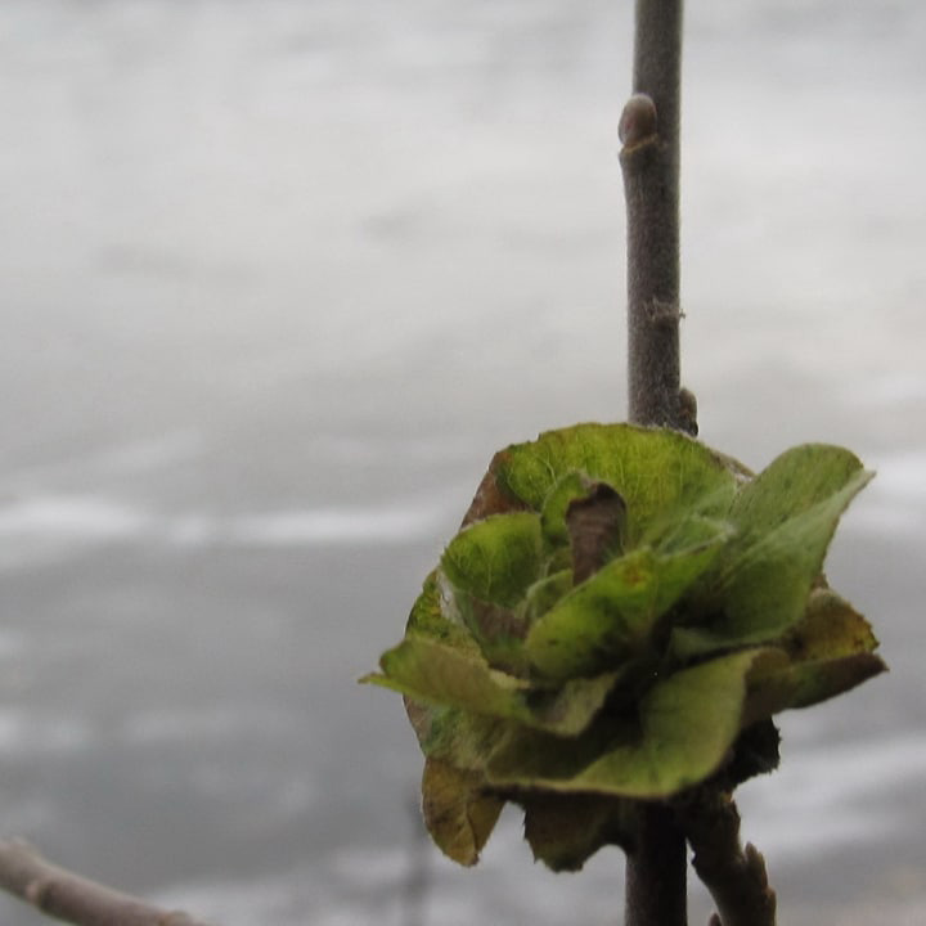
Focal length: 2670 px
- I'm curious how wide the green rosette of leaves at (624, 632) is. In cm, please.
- 3.9 cm
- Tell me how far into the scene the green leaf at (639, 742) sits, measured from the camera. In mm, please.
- 193 mm
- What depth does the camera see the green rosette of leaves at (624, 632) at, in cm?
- 19.6 cm
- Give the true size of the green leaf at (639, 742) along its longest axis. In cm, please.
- 2.2 cm
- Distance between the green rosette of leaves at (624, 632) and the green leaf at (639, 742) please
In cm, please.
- 0.8 cm
